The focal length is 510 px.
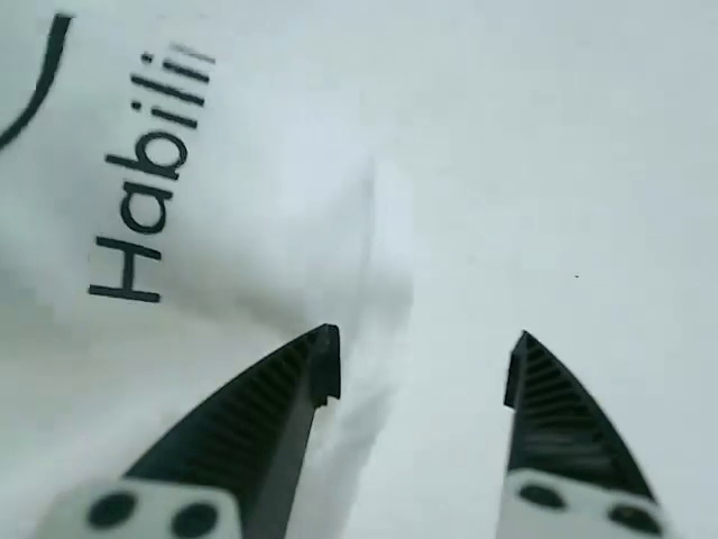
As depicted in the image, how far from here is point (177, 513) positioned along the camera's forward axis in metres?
0.07

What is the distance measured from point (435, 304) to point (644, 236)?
9.6 cm

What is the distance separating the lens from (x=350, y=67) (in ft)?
0.56

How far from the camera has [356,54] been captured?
171 millimetres

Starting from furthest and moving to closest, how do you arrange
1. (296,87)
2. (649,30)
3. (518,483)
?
(649,30) → (296,87) → (518,483)

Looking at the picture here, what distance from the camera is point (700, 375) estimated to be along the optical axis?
227mm

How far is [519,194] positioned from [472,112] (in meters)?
0.04

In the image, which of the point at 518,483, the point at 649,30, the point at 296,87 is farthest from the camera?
the point at 649,30

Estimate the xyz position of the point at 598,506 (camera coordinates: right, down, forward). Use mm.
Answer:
(35, 35, 73)

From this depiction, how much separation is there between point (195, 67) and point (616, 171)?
16.3 centimetres

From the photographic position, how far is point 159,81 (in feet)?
0.51

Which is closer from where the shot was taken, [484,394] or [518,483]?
[518,483]

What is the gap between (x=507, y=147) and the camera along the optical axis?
19.0 centimetres

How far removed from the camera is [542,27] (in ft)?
0.62

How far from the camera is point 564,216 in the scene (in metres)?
0.20

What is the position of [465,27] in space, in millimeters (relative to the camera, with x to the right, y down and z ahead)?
(40, -83, 181)

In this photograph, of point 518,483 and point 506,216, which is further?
point 506,216

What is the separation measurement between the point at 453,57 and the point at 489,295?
8.8 cm

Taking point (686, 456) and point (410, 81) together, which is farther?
point (686, 456)

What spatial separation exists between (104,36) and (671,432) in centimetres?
26.7

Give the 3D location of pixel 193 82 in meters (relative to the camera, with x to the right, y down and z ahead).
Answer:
(-0.049, -0.055, 0.158)

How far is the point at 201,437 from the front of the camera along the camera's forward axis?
0.09m

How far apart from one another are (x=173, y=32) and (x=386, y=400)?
5.53 inches
